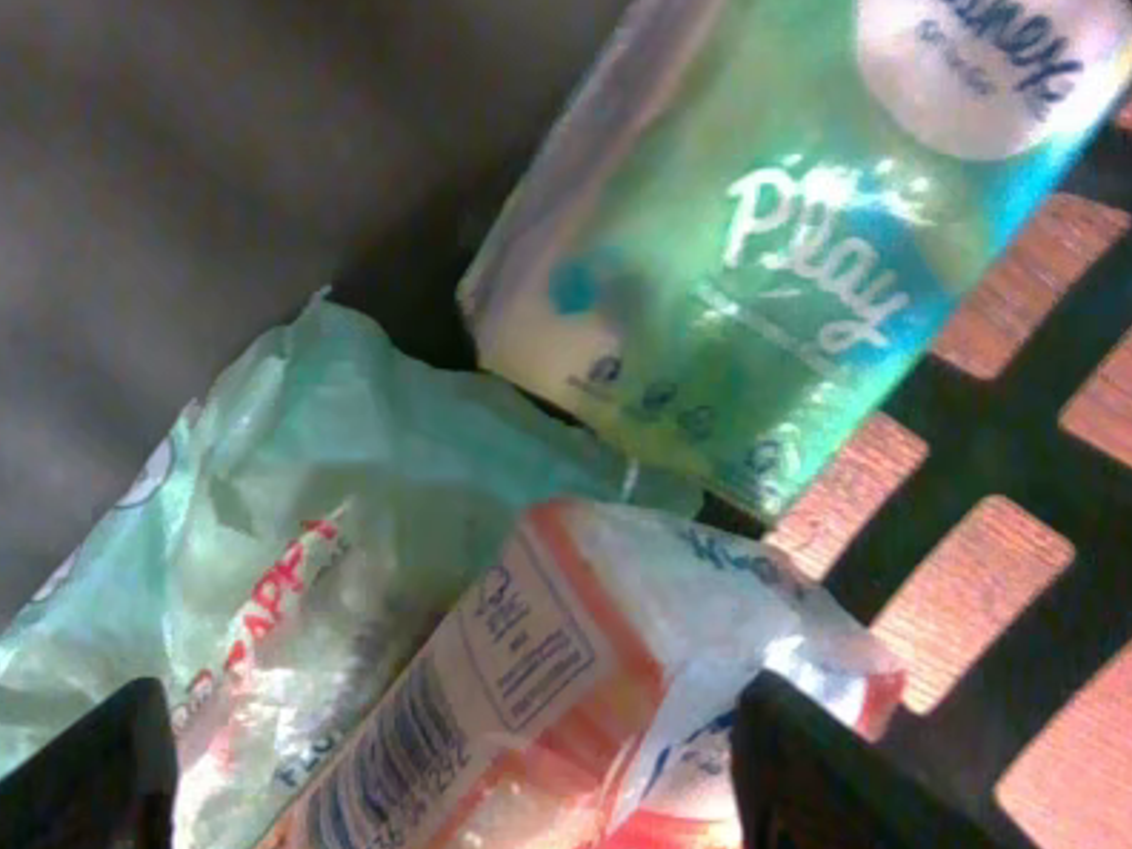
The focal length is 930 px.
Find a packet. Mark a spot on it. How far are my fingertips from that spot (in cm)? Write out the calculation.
Where the fingertips would meet: at (449, 725), depth ≈ 9.5 cm
Packet: at (879, 52), depth ≈ 10.2 cm
Forward = object depth - fingertip depth = 10.2 - 9.5 = 0.7 cm
Right of the fingertips ≈ 4.7 cm
Down from the fingertips ≈ -7.2 cm
Total distance = √(forward² + right² + down²) = √(0.7² + 4.7² + (-7.2)²) = 8.6 cm
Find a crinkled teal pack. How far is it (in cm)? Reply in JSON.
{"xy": [333, 421], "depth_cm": 11.4}
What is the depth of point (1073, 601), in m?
0.10
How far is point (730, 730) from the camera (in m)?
0.09
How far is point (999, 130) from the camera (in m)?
0.11
